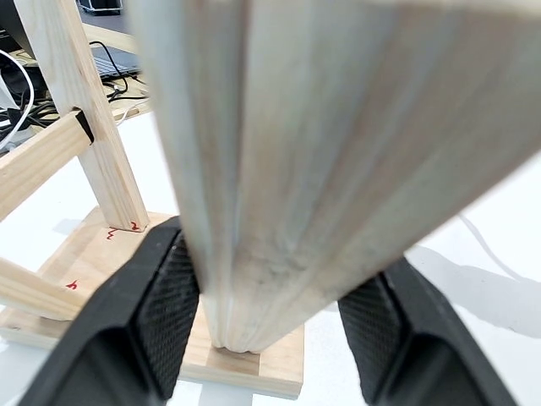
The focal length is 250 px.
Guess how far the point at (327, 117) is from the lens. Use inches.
about 1.4 in
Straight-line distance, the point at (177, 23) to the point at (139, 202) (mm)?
about 227 mm
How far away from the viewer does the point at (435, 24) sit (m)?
about 0.029 m
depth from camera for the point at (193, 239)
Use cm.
about 6.4 cm
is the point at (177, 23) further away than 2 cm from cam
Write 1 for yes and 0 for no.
1
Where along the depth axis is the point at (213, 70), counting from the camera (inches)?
about 1.4 in
